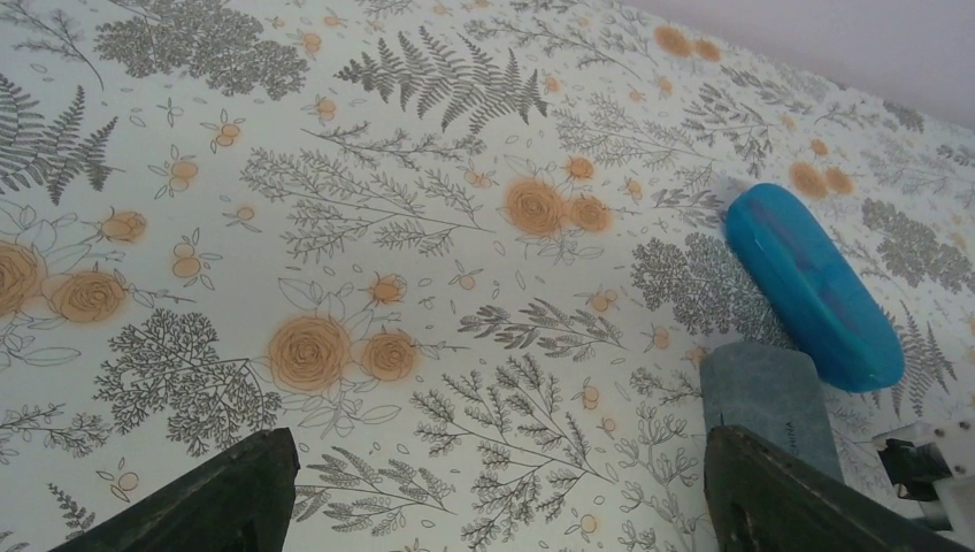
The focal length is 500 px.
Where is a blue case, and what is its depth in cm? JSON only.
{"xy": [837, 324], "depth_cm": 32.8}
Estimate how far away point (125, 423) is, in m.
0.22
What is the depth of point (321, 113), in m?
0.32
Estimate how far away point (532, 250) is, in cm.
32.5
